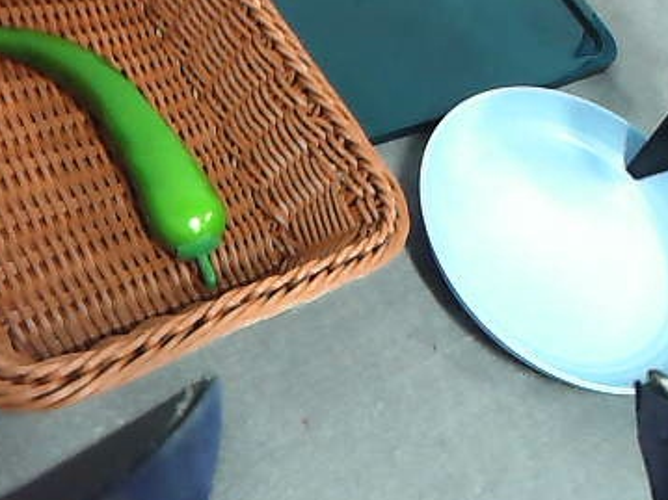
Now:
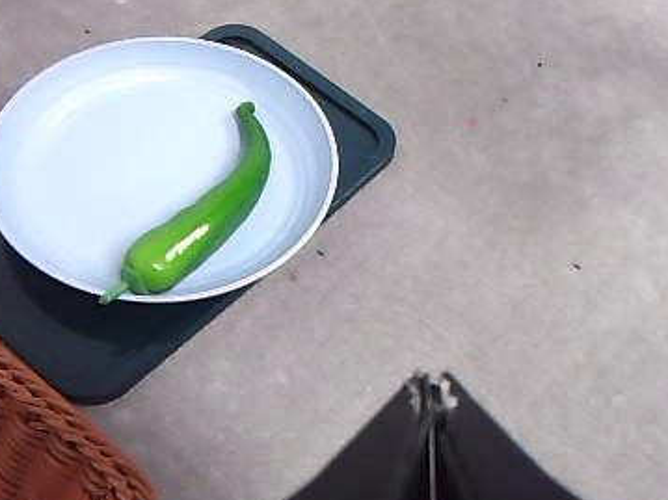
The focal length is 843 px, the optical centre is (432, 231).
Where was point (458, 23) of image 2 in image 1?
out of view
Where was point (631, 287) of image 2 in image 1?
out of view
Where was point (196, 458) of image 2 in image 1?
hidden
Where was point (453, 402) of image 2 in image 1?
on the gripper
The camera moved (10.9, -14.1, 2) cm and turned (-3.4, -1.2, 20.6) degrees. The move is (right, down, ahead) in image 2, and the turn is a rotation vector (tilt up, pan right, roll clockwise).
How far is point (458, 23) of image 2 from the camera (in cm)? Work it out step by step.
Same point in image 1: out of view, so can't triangulate
Depth ≈ 66.3 cm
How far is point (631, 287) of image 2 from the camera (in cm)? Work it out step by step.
Same point in image 1: out of view, so can't triangulate
Depth ≈ 54.6 cm
